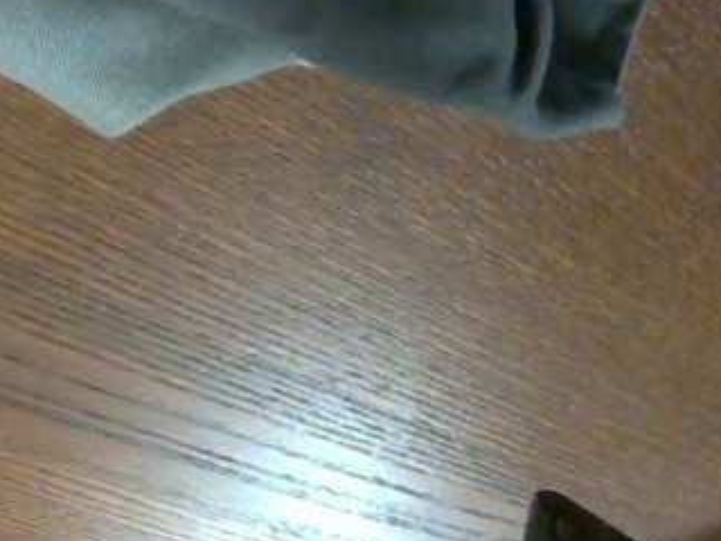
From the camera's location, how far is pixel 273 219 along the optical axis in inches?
6.02

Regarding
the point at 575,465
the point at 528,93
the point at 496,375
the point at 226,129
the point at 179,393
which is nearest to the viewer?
the point at 528,93

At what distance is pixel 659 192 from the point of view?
0.583 feet

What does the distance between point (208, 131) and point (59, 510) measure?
10.3cm

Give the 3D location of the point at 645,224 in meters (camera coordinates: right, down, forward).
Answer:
(0.065, -0.011, 0.181)

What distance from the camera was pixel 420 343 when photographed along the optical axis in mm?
179

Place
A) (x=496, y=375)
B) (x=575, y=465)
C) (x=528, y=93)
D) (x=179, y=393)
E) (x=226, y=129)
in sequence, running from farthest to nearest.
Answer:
1. (x=575, y=465)
2. (x=496, y=375)
3. (x=179, y=393)
4. (x=226, y=129)
5. (x=528, y=93)

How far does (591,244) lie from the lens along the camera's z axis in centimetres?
17.9

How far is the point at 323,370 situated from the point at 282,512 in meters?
0.046

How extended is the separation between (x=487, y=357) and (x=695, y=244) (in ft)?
0.183

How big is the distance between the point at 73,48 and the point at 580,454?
17.7 centimetres

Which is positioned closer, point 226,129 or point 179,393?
point 226,129

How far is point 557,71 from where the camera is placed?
0.096m

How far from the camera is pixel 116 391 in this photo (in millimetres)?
161

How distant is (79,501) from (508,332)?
4.46 inches

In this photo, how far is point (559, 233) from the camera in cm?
17.5

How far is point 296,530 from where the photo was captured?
0.197 meters

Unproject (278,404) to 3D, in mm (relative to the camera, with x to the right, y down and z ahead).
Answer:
(-20, 32, 175)

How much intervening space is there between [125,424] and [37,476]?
26 mm

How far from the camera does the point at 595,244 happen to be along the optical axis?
17.9cm

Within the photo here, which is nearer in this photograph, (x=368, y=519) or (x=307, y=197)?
(x=307, y=197)

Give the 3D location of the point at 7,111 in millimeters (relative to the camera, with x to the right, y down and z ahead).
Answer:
(-65, -29, 127)

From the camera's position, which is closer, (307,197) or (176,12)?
(176,12)
